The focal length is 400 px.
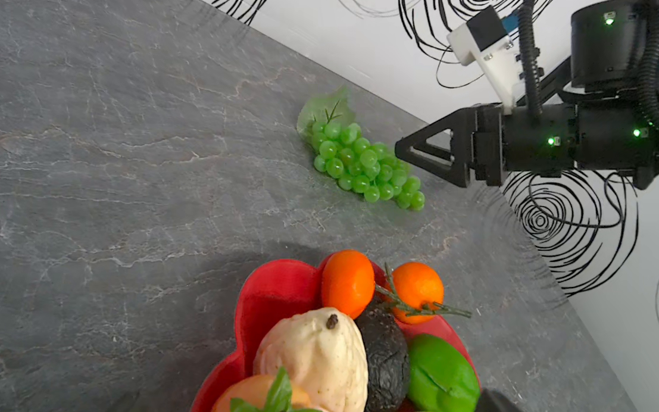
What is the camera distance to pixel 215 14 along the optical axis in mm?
496

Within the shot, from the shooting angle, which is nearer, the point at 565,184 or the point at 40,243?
the point at 40,243

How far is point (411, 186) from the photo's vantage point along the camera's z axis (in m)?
0.491

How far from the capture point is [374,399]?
10.16 inches

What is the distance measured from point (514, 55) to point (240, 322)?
0.321 m

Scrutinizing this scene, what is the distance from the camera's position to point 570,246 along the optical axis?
0.803 meters

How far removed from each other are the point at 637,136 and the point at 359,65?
46.5 centimetres

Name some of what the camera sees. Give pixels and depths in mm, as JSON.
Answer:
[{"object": "red scalloped fruit bowl", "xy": [266, 293], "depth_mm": 247}]

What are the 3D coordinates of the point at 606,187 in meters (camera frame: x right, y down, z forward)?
(0.521, -0.036, 0.773)

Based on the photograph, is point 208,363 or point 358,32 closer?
point 208,363

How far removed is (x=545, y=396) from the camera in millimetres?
487

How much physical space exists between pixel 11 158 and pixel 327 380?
8.74 inches

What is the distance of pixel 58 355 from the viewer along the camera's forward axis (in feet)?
0.647

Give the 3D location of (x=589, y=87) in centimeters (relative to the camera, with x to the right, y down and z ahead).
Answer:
(21.8, -9.4, 33.9)

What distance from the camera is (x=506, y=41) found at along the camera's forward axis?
1.157 ft

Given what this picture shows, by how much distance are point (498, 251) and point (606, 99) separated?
35.0 cm

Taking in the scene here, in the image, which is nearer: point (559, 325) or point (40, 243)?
point (40, 243)

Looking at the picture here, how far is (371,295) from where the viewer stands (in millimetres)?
268
